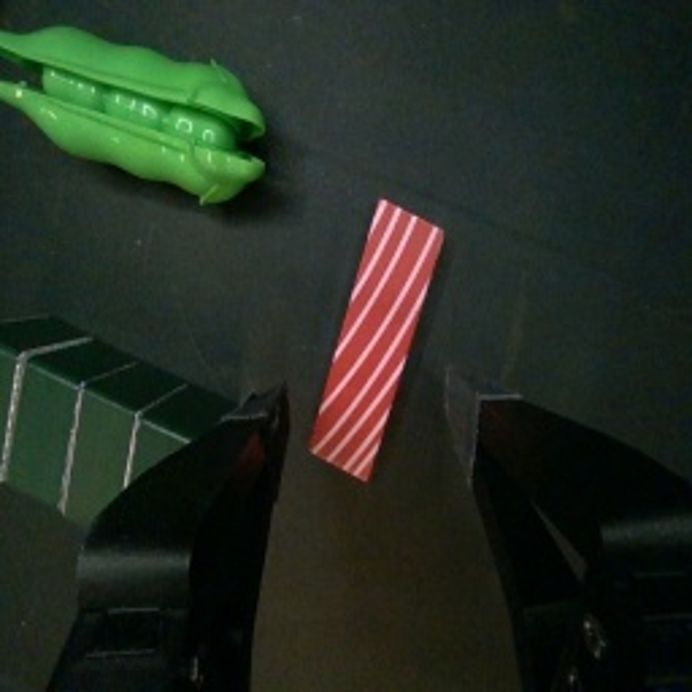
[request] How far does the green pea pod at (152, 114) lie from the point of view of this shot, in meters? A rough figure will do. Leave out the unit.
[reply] 0.13
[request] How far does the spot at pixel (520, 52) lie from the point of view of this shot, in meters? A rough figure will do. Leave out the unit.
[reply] 0.14
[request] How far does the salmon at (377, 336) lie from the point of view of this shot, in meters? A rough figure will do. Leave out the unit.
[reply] 0.14
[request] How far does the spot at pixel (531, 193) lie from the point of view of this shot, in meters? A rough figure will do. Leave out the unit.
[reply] 0.14
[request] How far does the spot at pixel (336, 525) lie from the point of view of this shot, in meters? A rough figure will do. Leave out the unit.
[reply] 0.16
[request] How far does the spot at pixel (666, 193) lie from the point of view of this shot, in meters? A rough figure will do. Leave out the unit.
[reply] 0.14
